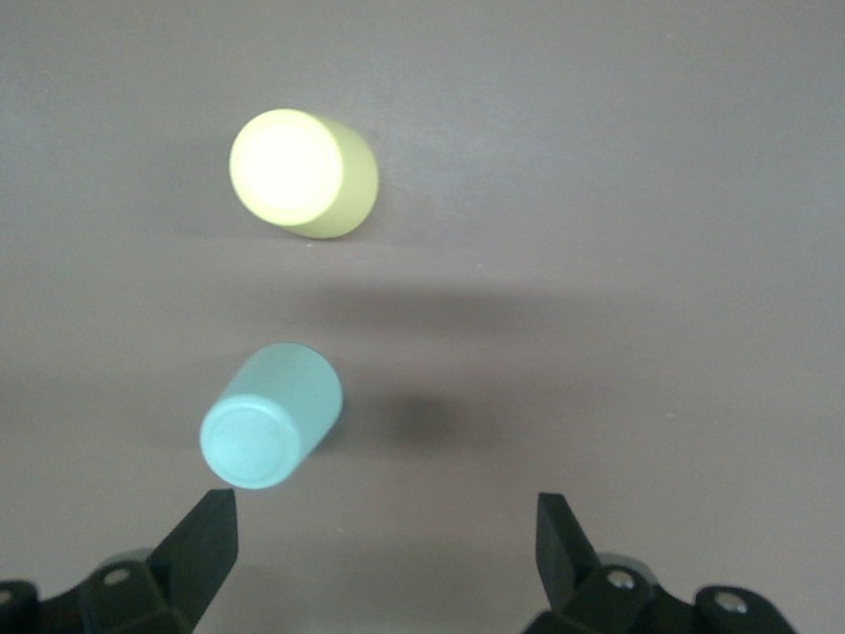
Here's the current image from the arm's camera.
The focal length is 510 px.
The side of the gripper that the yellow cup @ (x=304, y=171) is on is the left.
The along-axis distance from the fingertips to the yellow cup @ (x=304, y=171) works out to one hundred two millimetres.
